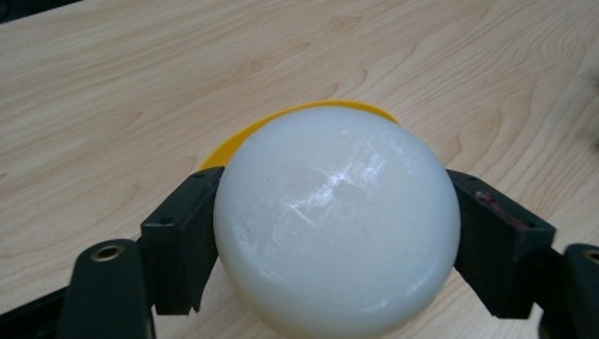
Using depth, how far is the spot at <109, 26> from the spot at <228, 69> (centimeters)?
13.6 centimeters
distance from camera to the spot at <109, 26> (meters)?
0.299 meters
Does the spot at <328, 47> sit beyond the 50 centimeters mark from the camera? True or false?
False
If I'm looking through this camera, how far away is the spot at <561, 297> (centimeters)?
6.1 centimeters
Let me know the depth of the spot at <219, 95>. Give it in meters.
0.257 meters
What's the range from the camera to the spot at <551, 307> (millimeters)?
64 millimeters
